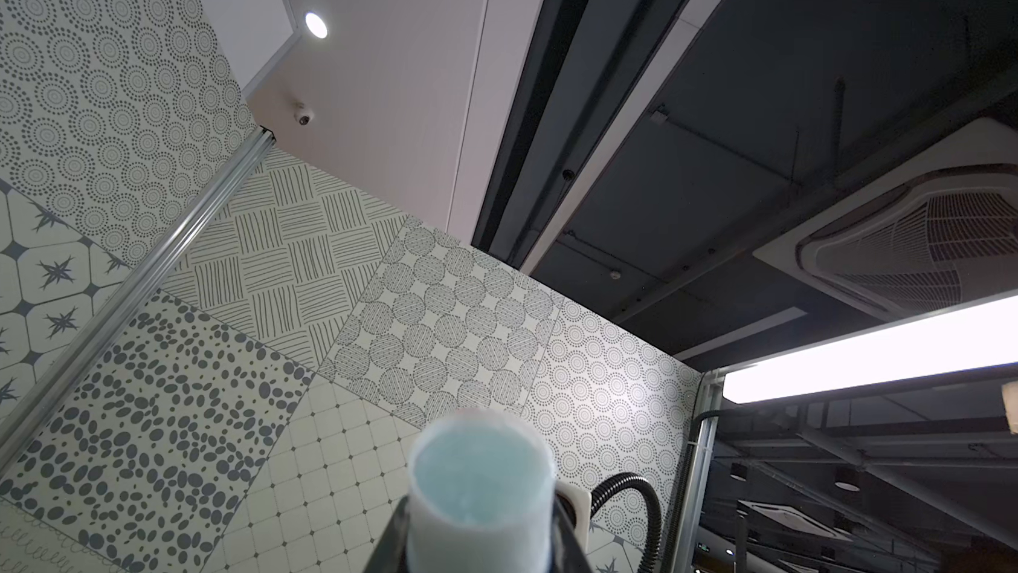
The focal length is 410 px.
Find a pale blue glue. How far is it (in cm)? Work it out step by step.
Location: (478, 469)
Endpoints: (443, 433), (520, 515)
Size in pixels = √((520 − 443)² + (515 − 433)²) = 112 px
Actual size ≈ 1.7 cm
Distance from the camera = focal length × actual size / size in pixels = 410 × 1.7 / 112 = 6.2 cm
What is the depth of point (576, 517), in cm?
20.1
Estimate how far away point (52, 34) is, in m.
0.468
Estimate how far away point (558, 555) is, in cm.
7.5
